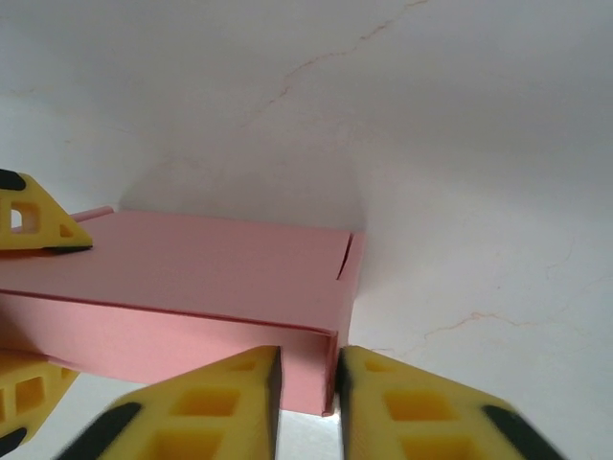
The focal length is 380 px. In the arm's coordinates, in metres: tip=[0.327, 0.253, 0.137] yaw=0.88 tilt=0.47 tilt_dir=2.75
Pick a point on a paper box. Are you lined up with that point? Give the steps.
Paper box: pixel (192, 264)
Going straight down, the gripper lands at: (310, 364)
Error right in the image: about -0.049 m
Error up in the image: about 0.020 m
Image right, in the arm's axes = (cos(yaw), sin(yaw)) = (cos(0.88), sin(0.88)) = (0.637, 0.771)
Image up, in the arm's axes = (-sin(yaw), cos(yaw)) = (-0.771, 0.637)
Move = error right * image right + error up * image up = -0.049 * (0.637, 0.771) + 0.020 * (-0.771, 0.637) = (-0.047, -0.025) m
Goal = tip + move = (0.327, 0.253) + (-0.047, -0.025) = (0.280, 0.228) m
Length of the move = sqrt((-0.047)^2 + (-0.025)^2) = 0.053 m
Lined up (within 0.02 m)? 0.053 >= 0.02, so no
